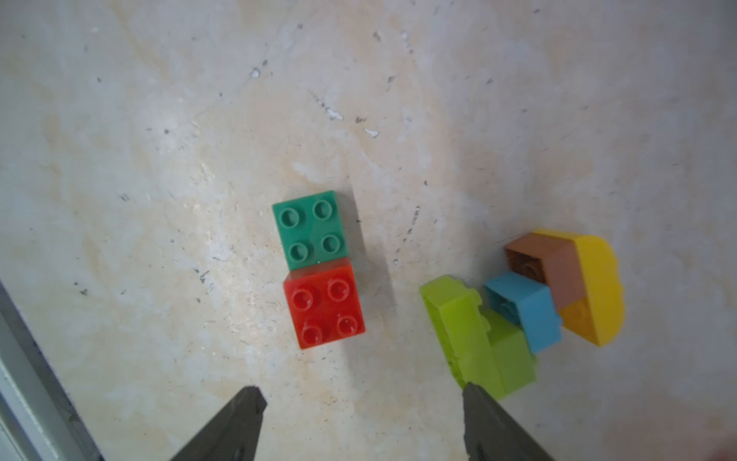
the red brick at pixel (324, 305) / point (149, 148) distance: 12 centimeters.
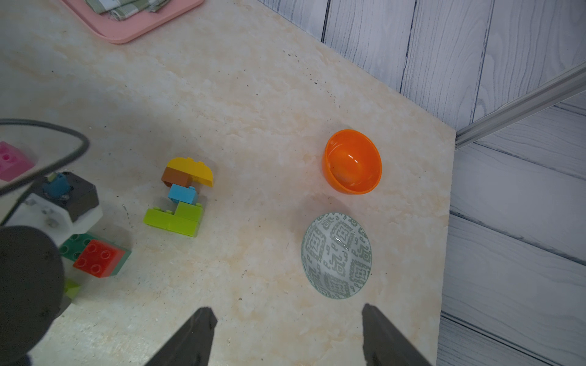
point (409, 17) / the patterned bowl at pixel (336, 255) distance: 45 centimeters.
